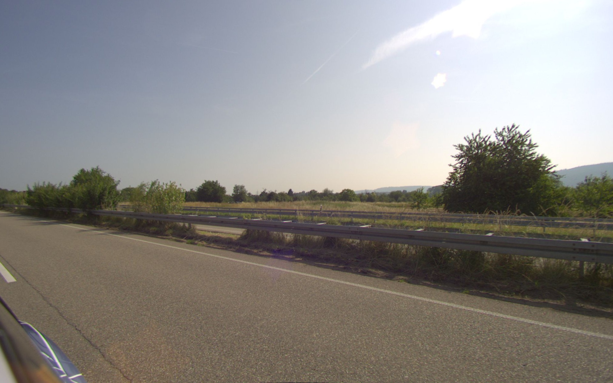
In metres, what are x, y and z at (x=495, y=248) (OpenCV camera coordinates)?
(3.31, 0.96, 5.45)

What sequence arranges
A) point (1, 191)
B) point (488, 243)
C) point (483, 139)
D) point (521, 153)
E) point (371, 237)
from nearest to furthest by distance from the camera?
point (488, 243)
point (371, 237)
point (521, 153)
point (483, 139)
point (1, 191)

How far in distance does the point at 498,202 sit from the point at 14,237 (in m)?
37.9

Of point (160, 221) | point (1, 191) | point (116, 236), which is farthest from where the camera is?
point (1, 191)

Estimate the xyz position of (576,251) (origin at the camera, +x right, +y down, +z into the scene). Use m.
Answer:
(4.12, 0.89, 4.78)

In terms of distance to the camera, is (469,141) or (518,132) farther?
(469,141)

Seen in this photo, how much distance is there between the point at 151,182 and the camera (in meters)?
16.5

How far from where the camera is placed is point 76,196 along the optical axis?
22.2 meters

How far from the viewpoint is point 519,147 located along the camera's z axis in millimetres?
36252

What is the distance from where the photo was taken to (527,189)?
105ft

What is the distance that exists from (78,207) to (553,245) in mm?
24330

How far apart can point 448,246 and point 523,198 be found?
34.8 m

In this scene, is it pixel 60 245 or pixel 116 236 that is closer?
pixel 60 245

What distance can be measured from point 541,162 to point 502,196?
22.2ft

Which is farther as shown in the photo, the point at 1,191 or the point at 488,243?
the point at 1,191

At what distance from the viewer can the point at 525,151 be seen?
3588 centimetres

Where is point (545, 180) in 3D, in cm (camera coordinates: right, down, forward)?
(2560, -98, 3345)

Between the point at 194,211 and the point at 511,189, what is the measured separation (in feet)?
113

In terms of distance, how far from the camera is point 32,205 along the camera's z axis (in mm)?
32231

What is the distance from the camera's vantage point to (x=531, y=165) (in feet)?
116

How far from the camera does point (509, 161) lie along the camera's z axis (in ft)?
116

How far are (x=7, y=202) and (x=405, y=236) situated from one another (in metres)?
57.6

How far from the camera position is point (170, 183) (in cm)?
1422
